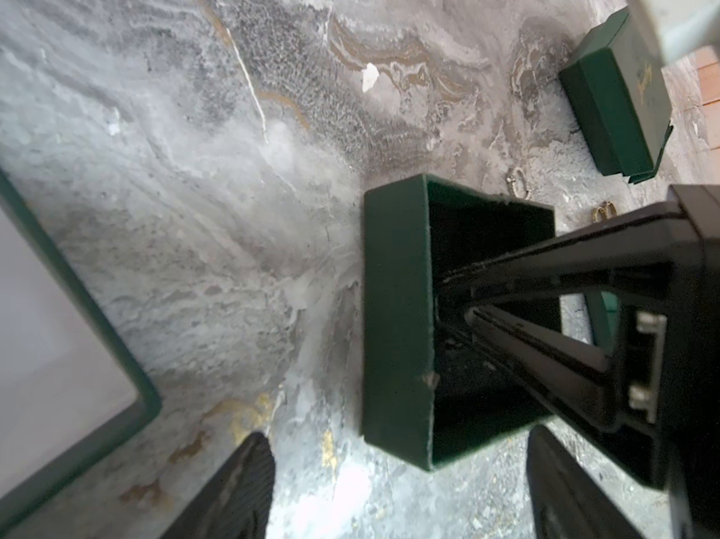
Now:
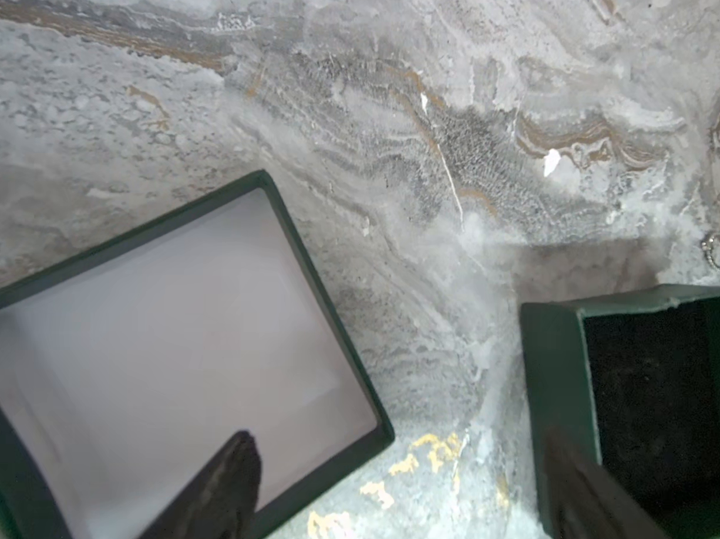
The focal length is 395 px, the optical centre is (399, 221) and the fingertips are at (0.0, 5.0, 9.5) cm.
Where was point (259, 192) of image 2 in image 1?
out of view
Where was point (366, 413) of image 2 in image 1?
[121, 386]
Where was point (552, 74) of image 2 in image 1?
out of view
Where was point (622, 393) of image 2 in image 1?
[450, 301]
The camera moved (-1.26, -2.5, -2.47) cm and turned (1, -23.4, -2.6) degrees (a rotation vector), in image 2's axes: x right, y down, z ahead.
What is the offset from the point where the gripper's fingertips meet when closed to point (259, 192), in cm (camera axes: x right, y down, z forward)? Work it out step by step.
Same point in image 1: out of view, so can't triangulate
Depth by eye ≈ 13.1 cm
Right of the camera = (x - centre x) × depth / focal length = (259 - 399) × 13.1 / 395 = -4.6 cm
Down from the camera = (y - centre y) × depth / focal length = (192 - 221) × 13.1 / 395 = -1.0 cm
From the fingertips = (right, down, depth) - fingertips = (-4.6, -1.0, 13.1) - (0.0, 5.0, 9.5) = (-4.6, -6.0, 3.6) cm
Between the fingers? no
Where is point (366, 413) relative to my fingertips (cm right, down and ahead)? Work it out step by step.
Same point in image 1: (121, 386)
Lens distortion: small
With the camera's turn undone = (121, 386) rotated by (-1, 23.4, 2.6) degrees = (310, 358)
Parallax in x = 310 - 366 = -56 px
Pixels from centre = 310 - 399 = -89 px
Depth = (focal length × move right - pixels from centre × move ahead) / parallax = (395 × (-1.26) - (-89) × (-2.47)) / (-56) = (-497.7 - 219.83) / (-56) = -717.53 / (-56) = 12.8 cm
Right of the camera ≈ -1.1 cm
Down from the camera ≈ 5.8 cm
From the fingertips = (right, down, depth) - fingertips = (-1.1, 5.8, 12.8) - (0.0, 5.0, 9.5) = (-1.1, 0.8, 3.3) cm
Between the fingers? no
